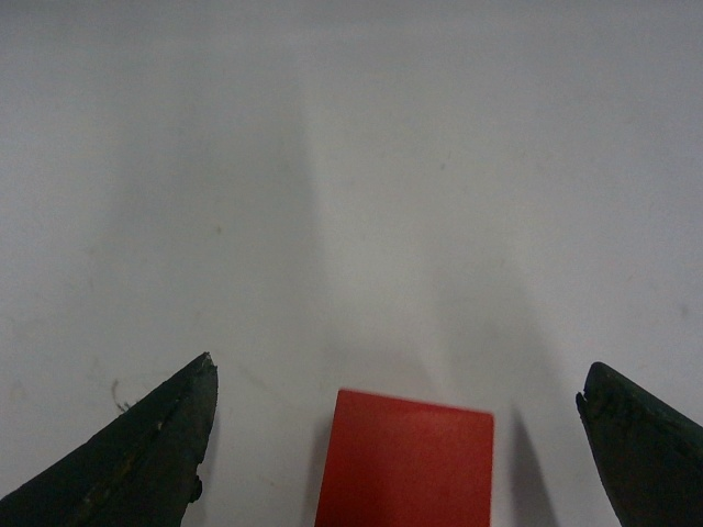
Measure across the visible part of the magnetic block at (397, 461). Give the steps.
Actual size ≈ 3.2 cm
Edges: (326, 458), (492, 466)
Size in the image = √((492 - 326)² + (466 - 458)²) = 166 px
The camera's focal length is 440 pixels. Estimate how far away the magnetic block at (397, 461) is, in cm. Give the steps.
Distance from the camera = focal length × actual size / size in the image = 440 × 3.2 / 166 = 8.5 cm
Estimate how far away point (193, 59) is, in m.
0.182
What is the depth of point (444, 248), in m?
0.143
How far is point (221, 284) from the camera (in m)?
0.137
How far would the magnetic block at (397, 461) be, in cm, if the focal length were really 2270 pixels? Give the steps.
Distance from the camera = focal length × actual size / size in the image = 2270 × 3.2 / 166 = 43.8 cm
